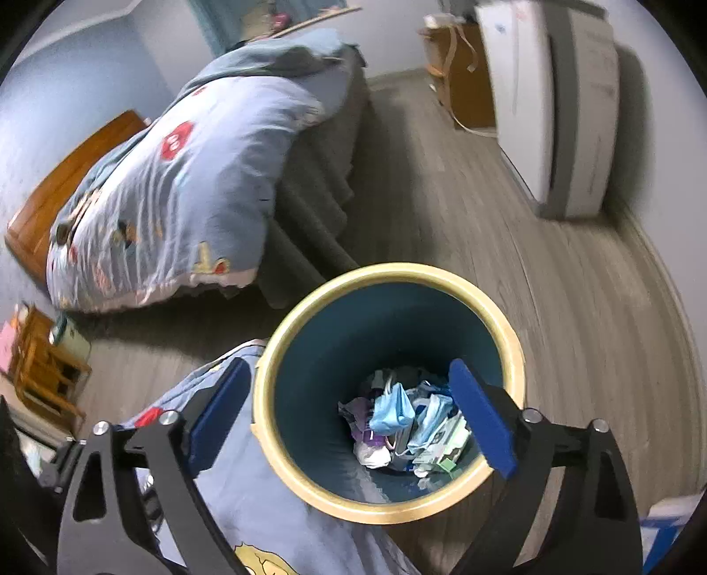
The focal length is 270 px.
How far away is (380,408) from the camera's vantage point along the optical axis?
1.129 feet

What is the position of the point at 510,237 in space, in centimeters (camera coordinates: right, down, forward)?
(40.1, -13.0, 58.5)

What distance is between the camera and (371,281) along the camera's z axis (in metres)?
0.31

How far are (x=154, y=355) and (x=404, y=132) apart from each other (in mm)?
1410

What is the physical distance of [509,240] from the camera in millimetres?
580

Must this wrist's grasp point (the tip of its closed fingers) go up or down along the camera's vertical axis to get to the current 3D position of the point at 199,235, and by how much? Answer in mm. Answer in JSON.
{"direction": "up", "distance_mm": 101}

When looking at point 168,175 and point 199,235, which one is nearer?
point 199,235

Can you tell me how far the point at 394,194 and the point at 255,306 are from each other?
21.59 inches

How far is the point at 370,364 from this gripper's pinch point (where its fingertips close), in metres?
0.30

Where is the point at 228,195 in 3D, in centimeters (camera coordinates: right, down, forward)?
(-13.2, -10.3, 26.2)

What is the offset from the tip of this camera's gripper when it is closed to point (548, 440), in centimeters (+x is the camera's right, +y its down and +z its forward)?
(5.4, 0.6, -7.7)

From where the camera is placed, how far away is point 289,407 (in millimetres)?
277

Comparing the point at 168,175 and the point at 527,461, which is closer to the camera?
the point at 527,461

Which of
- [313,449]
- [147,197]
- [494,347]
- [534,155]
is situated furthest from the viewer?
[534,155]

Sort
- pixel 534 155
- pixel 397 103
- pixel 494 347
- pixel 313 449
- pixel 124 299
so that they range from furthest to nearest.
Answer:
pixel 397 103, pixel 124 299, pixel 534 155, pixel 313 449, pixel 494 347

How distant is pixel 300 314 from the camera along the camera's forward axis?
0.30 metres

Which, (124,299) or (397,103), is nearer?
(124,299)

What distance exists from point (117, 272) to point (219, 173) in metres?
0.61

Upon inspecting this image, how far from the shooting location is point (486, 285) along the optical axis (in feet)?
1.76

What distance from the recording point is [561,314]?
43.1cm

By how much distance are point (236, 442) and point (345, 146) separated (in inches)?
31.14

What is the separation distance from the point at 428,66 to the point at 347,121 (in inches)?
29.41

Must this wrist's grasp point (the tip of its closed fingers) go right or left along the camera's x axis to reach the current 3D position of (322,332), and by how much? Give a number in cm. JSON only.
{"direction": "left", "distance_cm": 3.4}

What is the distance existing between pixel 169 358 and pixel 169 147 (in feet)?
2.21

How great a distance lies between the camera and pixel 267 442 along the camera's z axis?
8.65 inches

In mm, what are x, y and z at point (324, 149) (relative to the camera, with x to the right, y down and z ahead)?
(-57, -311, 547)

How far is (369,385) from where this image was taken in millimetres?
427
